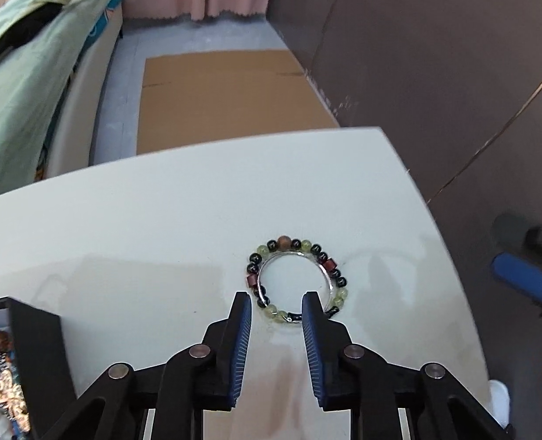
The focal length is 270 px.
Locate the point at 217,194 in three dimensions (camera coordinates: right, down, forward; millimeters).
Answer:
(-39, -19, 195)

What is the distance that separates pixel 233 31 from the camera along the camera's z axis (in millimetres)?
1168

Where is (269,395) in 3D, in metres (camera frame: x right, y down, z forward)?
(-0.001, 0.106, 0.138)

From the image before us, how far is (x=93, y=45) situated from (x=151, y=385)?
0.931 m

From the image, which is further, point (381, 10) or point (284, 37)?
point (284, 37)

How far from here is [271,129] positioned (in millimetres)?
840

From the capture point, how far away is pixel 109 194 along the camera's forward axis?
17.9cm

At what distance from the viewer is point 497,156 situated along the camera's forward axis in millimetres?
381

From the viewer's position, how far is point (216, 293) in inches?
6.40

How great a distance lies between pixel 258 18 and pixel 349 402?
5.838 ft

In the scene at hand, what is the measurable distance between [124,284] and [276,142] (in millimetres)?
164

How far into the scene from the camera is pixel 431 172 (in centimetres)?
56.7

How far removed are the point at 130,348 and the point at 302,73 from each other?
117.6cm

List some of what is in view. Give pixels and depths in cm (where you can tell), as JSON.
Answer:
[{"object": "thin metal bangle", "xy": [294, 283]}, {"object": "white table", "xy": [119, 241], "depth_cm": 16.5}]

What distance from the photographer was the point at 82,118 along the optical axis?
0.523m

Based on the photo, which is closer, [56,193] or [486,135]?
[56,193]

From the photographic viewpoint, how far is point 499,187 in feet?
1.283

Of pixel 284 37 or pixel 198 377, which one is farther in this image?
pixel 284 37
